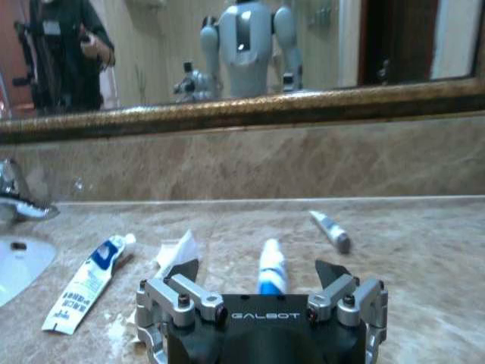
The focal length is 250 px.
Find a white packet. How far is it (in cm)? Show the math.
Pixel: (93, 276)
Edges: (75, 273), (101, 292)
Apparent size = √((101 − 75)² + (292 − 273)²) = 32 px
Physical size ≈ 4.3 cm
Depth = focal length × physical size / apparent size = 250 × 4.3 / 32 = 33.6 cm
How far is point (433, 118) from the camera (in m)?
0.49
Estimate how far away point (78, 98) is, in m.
1.46
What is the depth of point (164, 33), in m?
2.61
